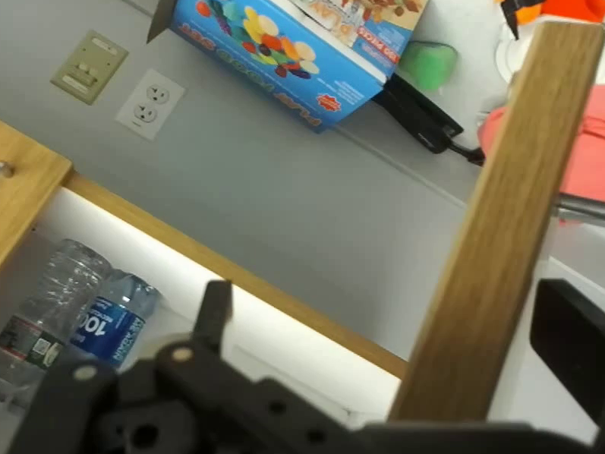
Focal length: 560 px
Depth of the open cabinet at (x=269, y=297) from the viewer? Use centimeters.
49.8 cm
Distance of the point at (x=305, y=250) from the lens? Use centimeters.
89.0 cm
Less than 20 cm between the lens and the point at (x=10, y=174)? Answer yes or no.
No
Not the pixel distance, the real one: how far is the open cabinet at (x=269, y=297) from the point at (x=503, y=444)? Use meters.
0.410 m
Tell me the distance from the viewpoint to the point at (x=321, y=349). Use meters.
0.563 m
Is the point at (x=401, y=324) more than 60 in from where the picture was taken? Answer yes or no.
No
